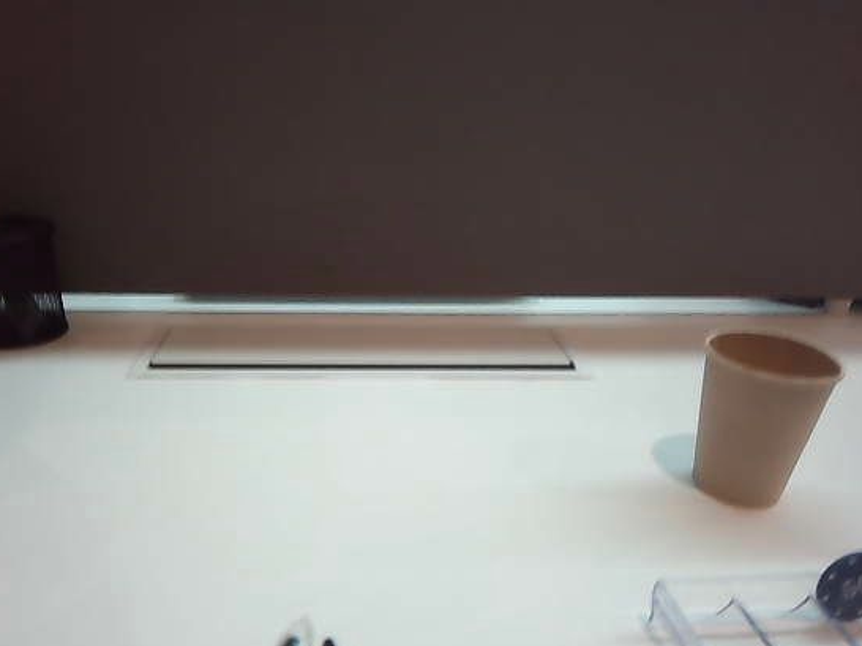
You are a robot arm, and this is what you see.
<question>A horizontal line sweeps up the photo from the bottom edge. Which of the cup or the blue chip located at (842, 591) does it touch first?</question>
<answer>The blue chip</answer>
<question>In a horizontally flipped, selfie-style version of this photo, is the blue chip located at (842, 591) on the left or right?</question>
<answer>Left</answer>
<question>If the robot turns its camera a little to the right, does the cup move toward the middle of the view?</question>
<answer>Yes</answer>
